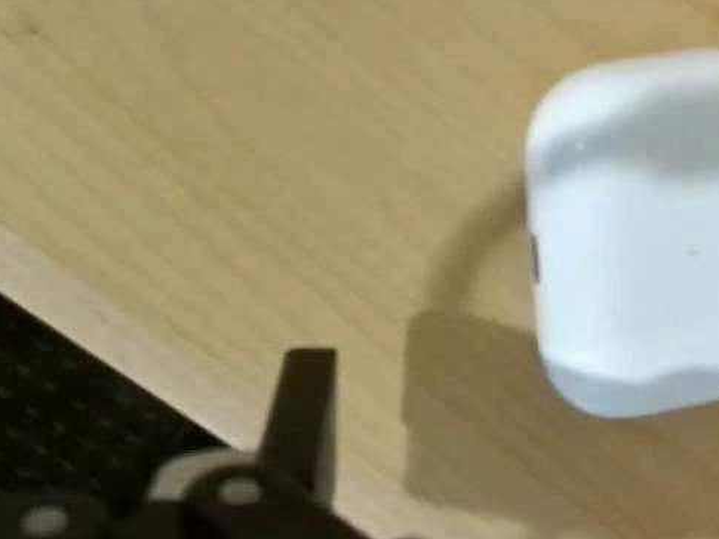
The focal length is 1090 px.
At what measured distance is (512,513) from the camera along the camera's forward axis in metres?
0.206

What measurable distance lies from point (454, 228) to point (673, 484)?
7.0cm

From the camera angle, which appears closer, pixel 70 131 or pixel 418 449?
pixel 70 131

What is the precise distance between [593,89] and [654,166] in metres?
0.017

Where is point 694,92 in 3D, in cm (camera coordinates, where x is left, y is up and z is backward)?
(-5.7, 3.0, -18.1)

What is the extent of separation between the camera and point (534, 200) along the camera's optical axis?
187 millimetres

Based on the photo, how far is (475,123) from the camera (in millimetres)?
183

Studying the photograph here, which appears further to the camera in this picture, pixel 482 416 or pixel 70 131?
pixel 482 416

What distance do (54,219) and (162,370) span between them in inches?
1.24

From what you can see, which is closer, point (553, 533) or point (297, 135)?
point (297, 135)

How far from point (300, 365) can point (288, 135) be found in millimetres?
46

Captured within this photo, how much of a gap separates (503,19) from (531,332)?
5.6cm

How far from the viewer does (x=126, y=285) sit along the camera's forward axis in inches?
7.13

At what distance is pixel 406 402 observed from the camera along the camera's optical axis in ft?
0.645

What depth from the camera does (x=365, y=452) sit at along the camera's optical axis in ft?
0.652

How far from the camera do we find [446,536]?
0.206 meters

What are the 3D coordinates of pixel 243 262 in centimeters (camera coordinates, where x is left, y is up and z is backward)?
(1.9, 0.1, -18.3)

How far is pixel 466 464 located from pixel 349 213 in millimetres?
54

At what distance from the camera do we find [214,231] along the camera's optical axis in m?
0.181

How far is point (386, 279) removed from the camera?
0.188 metres

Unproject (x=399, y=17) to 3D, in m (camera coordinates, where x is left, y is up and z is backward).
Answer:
(-0.007, 0.041, -0.176)
